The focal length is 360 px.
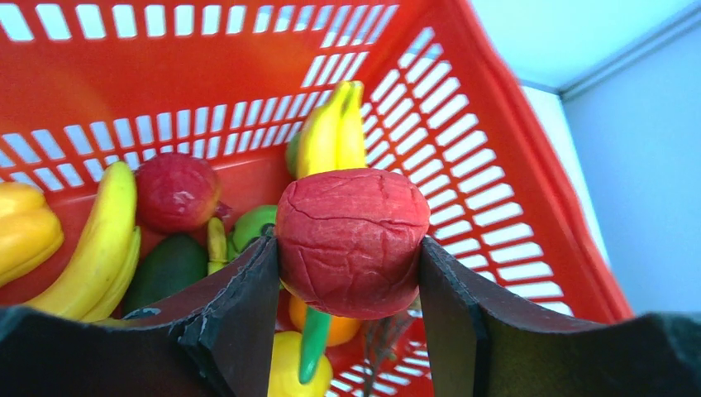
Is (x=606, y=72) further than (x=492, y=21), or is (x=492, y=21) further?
(x=606, y=72)

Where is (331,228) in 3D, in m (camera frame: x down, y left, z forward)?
(0.008, 0.007, 0.125)

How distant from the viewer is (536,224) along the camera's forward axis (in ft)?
0.847

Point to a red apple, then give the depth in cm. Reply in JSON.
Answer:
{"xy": [352, 240], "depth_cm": 12.3}

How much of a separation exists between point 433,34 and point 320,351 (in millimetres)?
258

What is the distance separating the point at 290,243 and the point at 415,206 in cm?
4.8

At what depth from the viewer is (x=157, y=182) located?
11.97 inches

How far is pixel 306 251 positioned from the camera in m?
0.126

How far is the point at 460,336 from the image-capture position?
0.086m

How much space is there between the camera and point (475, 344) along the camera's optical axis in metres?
0.074

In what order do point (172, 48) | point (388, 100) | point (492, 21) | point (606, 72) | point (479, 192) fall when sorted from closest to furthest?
point (172, 48) < point (479, 192) < point (388, 100) < point (492, 21) < point (606, 72)

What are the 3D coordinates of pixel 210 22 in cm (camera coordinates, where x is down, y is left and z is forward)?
(-11.5, 8.9, 22.2)

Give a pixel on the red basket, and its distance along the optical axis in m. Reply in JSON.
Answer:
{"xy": [512, 149], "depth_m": 0.256}

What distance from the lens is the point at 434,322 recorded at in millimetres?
115

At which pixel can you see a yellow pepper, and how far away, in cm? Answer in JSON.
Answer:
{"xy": [26, 227], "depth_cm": 26.0}

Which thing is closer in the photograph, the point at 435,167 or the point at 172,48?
the point at 172,48

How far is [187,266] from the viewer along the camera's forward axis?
0.298 metres

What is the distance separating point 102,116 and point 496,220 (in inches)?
12.12

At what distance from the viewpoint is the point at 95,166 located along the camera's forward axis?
0.986 feet

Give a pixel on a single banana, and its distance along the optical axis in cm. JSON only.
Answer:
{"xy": [102, 240], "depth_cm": 26.6}

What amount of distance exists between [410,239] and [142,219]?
278 mm
